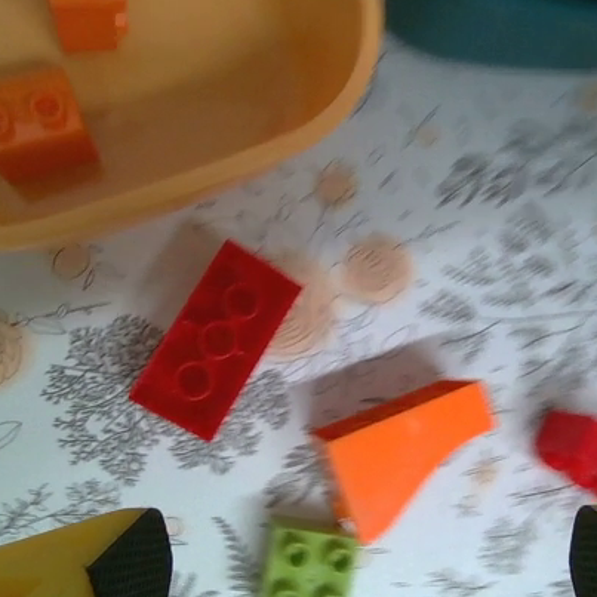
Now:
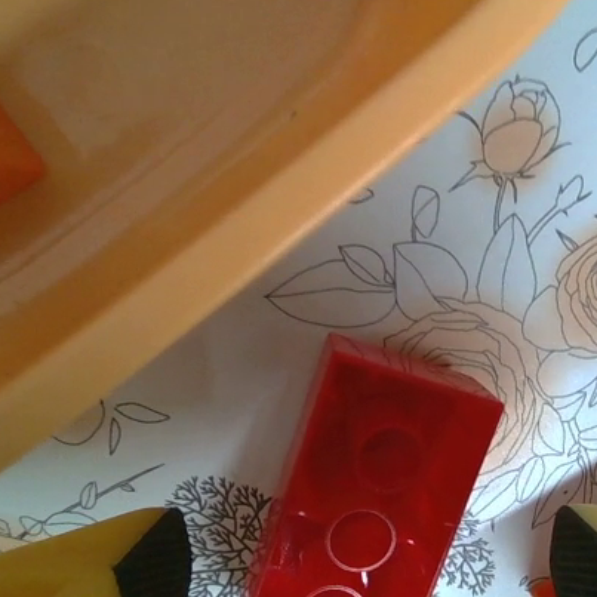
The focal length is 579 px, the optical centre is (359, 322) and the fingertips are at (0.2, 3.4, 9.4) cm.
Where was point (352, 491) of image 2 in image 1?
[218, 314]
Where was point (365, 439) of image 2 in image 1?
[232, 287]
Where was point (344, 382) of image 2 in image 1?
[229, 256]
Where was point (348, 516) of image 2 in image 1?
[214, 325]
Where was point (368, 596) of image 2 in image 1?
[213, 376]
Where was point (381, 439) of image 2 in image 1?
[239, 290]
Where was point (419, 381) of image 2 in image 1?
[265, 265]
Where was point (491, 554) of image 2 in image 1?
[289, 405]
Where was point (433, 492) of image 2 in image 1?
[260, 325]
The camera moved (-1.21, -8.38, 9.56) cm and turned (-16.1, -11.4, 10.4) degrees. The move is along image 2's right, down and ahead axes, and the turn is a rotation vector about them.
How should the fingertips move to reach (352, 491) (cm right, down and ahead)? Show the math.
Match in image 1: (218, 314)
Lens distortion: small
Corrected for the turn = (218, 314) rotated by (16.1, 11.4, -10.4) degrees = (319, 165)
Parallax in y = 165 − 491 = -326 px
Pixels from centre = 165 − 322 = -157 px
Depth = (focal length × move down − pixels from centre × move ahead) ÷ parallax = (579 × (-8.38) − (-157) × 9.56) ÷ (-326) = (-4852.02 − (-1500.92)) ÷ (-326) = -3351.1 ÷ (-326) = 10.3 cm
Right of the camera = (x − centre x) × depth ÷ focal length = (352 − 359) × 10.3 ÷ 579 = -0.1 cm
Down from the camera = (y − centre y) × depth ÷ focal length = (491 − 322) × 10.3 ÷ 579 = 3.0 cm
Offset = (right, down, depth) − fingertips = (-0.1, 3.0, 10.3) − (0.2, 3.4, 9.4) = (-0.3, -0.4, 0.9) cm
Between the fingers? maybe
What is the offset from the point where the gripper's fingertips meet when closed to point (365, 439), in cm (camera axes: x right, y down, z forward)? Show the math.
Match in image 1: (232, 287)
Lens distortion: small
Corrected for the turn = (232, 287) rotated by (16.1, 11.4, -10.4) degrees = (326, 134)
Parallax in y = 134 − 439 = -305 px
Pixels from centre = 134 − 322 = -188 px
Depth = (focal length × move down − pixels from centre × move ahead) ÷ parallax = (579 × (-8.38) − (-188) × 9.56) ÷ (-305) = (-4852.02 − (-1797.28)) ÷ (-305) = -3054.74 ÷ (-305) = 10.0 cm
Right of the camera = (x − centre x) × depth ÷ focal length = (365 − 359) × 10.0 ÷ 579 = 0.1 cm
Down from the camera = (y − centre y) × depth ÷ focal length = (439 − 322) × 10.0 ÷ 579 = 2.0 cm
Offset = (right, down, depth) − fingertips = (0.1, 2.0, 10.0) − (0.2, 3.4, 9.4) = (-0.1, -1.4, 0.6) cm
Between the fingers? maybe
